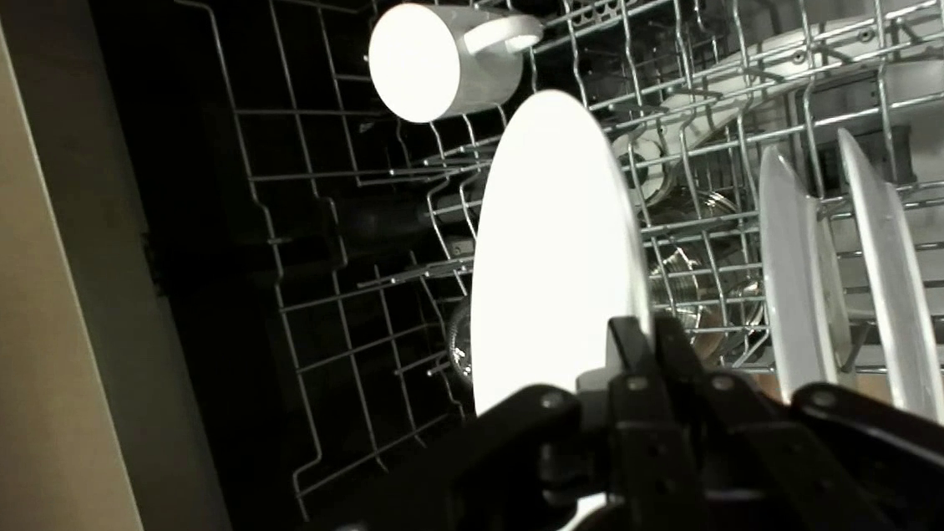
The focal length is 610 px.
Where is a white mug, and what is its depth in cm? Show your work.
Location: (418, 63)
Opposite edges: (367, 61), (523, 68)
Apparent size = √((523 − 367)² + (68 − 61)²) = 156 px
Physical size ≈ 12.2 cm
Depth = focal length × physical size / apparent size = 610 × 12.2 / 156 = 47.7 cm
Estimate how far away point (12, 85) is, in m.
0.329
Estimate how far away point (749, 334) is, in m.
0.482
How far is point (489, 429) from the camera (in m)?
0.112
